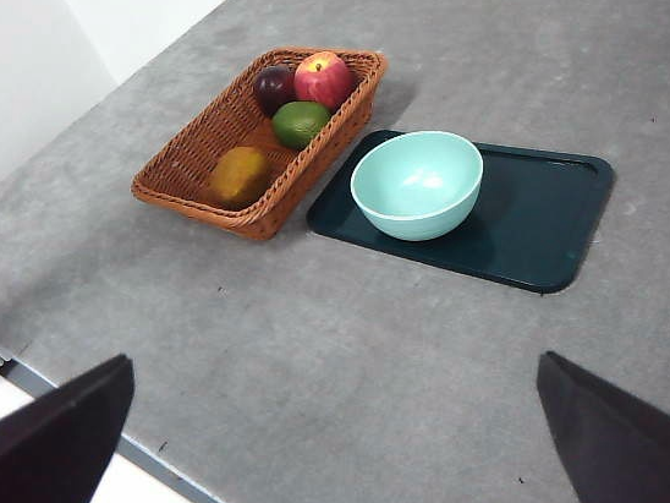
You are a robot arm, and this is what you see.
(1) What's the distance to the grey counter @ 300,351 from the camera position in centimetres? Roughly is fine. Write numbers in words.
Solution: Forty-seven centimetres.
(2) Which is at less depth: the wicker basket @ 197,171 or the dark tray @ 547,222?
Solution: The dark tray.
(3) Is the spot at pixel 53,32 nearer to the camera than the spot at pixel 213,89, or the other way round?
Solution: The spot at pixel 213,89.
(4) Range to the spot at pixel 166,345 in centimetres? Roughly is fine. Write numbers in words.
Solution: Fifty-two centimetres.
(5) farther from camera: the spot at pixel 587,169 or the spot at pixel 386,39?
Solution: The spot at pixel 386,39.
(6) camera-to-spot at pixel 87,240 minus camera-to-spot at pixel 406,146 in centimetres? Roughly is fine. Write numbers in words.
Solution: Twelve centimetres.
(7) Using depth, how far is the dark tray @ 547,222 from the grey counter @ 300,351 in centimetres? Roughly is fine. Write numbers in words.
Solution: Twenty-five centimetres.
